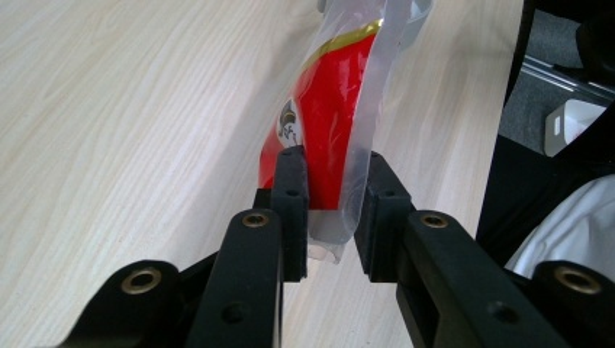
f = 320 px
At what distance from the camera does the red bag appear? Answer: The red bag has a depth from the camera of 3.8 in.
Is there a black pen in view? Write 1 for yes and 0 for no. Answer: 0
Work out how far point (x=148, y=242) is from point (x=99, y=197). Answer: The real-world distance between point (x=148, y=242) and point (x=99, y=197) is approximately 2.4 in.
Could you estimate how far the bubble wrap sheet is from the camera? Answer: I don't see a bubble wrap sheet.
